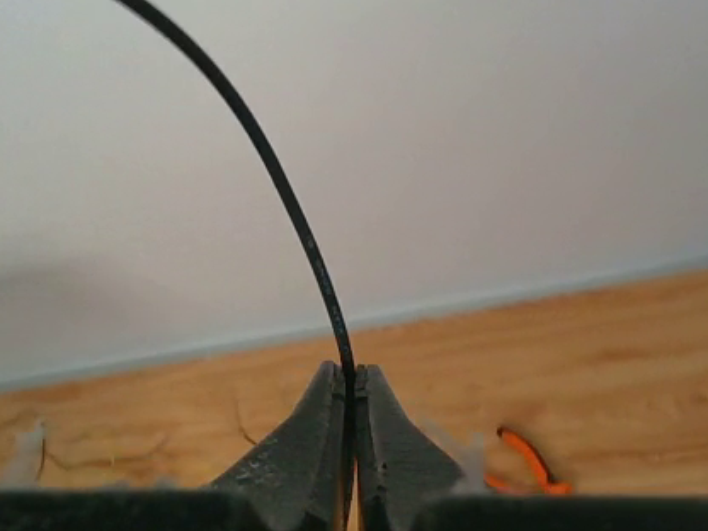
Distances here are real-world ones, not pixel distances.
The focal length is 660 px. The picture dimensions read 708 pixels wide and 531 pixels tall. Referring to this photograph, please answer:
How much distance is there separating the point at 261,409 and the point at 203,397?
0.282 feet

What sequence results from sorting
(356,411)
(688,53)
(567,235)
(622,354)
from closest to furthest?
(356,411), (688,53), (622,354), (567,235)

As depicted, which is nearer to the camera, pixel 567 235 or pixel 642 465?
pixel 642 465

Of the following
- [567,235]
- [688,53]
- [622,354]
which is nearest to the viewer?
[688,53]

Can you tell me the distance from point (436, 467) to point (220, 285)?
0.718m

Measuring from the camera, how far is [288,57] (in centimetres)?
57.1

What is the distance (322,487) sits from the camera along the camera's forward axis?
3.19 inches

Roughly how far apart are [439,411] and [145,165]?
0.387m

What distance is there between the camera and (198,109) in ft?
1.997

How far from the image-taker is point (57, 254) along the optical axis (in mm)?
757

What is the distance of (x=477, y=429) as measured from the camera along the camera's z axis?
2.144ft

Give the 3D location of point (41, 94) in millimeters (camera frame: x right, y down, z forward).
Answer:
(-282, -154, 602)

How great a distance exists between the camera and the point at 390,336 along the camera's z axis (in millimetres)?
769

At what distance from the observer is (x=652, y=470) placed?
0.573 m

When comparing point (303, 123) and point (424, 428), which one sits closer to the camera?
point (303, 123)

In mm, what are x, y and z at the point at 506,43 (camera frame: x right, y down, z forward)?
(127, -184, 555)

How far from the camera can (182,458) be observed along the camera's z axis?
74.6 centimetres

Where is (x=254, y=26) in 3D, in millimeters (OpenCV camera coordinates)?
(-82, -196, 551)

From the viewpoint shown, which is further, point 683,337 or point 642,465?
point 683,337

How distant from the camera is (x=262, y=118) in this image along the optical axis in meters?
0.615

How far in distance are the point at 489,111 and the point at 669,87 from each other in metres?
0.155

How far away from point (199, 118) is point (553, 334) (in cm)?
42.0

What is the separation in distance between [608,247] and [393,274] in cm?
23.6
